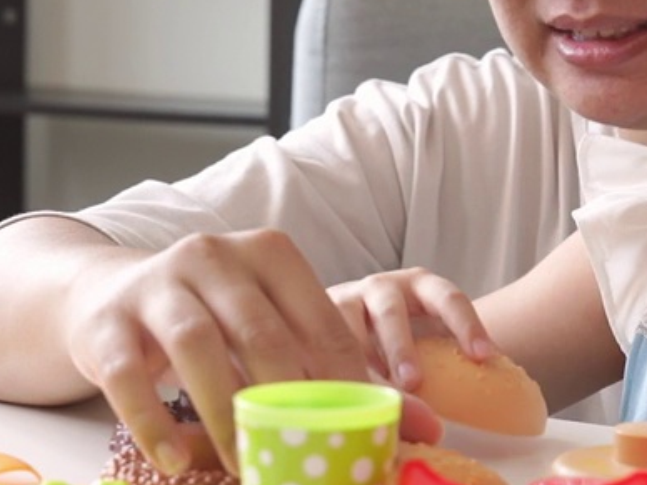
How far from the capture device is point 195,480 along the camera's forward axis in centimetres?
71

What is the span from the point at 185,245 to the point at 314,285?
58mm

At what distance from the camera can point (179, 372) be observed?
0.75m

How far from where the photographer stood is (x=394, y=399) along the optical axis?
2.09 ft

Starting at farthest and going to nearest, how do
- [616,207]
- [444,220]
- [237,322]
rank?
[444,220], [616,207], [237,322]

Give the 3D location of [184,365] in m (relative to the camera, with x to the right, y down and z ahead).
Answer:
(-0.05, 0.05, 0.74)

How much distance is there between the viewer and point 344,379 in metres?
0.76

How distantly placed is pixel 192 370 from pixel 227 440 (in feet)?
0.11

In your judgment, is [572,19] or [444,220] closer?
[572,19]

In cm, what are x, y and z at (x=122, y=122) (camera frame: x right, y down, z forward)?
(-35, -21, 346)

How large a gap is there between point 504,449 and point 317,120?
63cm

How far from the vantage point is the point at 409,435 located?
75 centimetres

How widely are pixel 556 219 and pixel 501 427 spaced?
1.90 feet

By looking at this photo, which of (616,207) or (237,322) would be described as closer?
(237,322)

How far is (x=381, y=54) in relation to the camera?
1.91 m

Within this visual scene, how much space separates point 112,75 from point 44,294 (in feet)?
8.44

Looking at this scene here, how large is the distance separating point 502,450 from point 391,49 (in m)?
1.14

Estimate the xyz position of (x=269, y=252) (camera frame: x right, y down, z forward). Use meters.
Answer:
(-0.02, 0.00, 0.79)

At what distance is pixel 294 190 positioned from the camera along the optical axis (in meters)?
1.32

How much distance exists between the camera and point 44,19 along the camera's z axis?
3.59 meters

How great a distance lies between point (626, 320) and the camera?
966 millimetres

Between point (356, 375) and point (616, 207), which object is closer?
point (356, 375)

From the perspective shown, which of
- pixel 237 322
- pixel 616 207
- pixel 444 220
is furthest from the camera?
pixel 444 220
